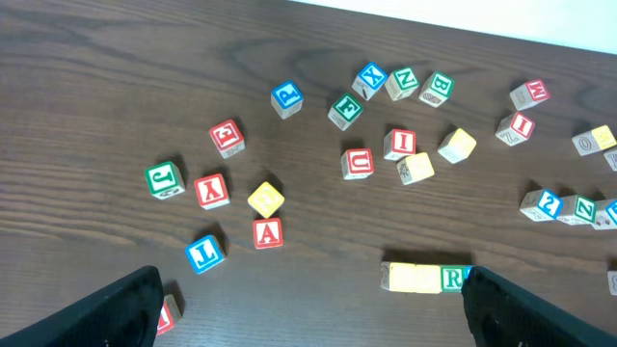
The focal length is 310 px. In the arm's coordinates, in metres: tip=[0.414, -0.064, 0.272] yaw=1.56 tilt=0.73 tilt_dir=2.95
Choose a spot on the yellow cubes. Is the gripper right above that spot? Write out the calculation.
Yellow cubes: pixel (413, 278)
Spot straight below the gripper: (270, 264)
Gap right in the image ≈ 0.156 m
Gap up in the image ≈ -0.012 m
Image right, in the arm's axes = (cos(yaw), sin(yaw)) = (cos(1.56), sin(1.56)) = (0.011, 1.000)
Image up, in the arm's axes = (-sin(yaw), cos(yaw)) = (-1.000, 0.011)
Move = gap right × image right + gap up × image up = 0.156 × (0.011, 1.000) + (-0.012) × (-1.000, 0.011) = (0.014, 0.156) m
New position = tip + move = (0.414, -0.064) + (0.014, 0.156) = (0.428, 0.092) m
Distance to move = √(0.014² + 0.156²) = 0.157 m
Lined up (within 0.02 m)? 0.157 ≥ 0.02, so no
